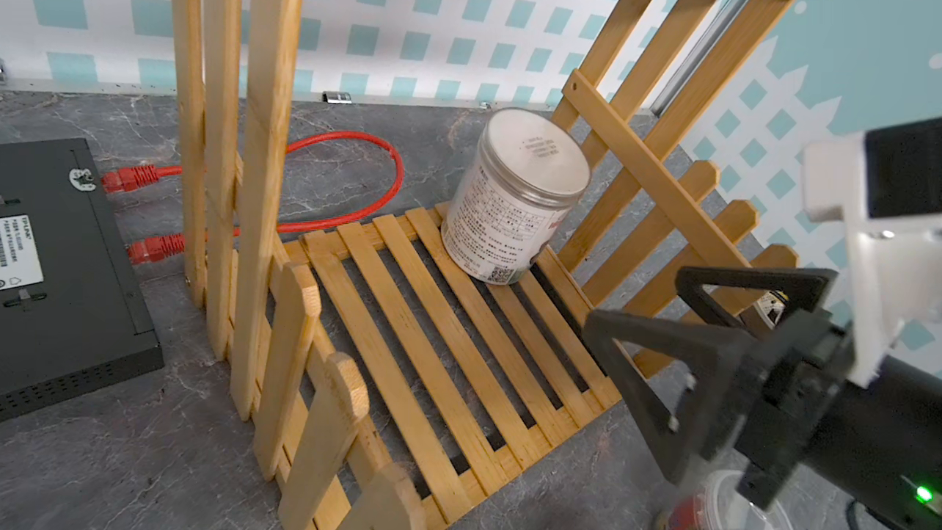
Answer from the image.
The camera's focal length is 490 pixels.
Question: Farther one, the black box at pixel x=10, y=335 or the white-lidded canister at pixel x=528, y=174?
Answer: The white-lidded canister

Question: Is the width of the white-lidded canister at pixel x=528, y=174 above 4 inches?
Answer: No

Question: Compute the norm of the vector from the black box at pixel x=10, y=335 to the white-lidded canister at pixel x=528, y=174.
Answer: 11.8 inches

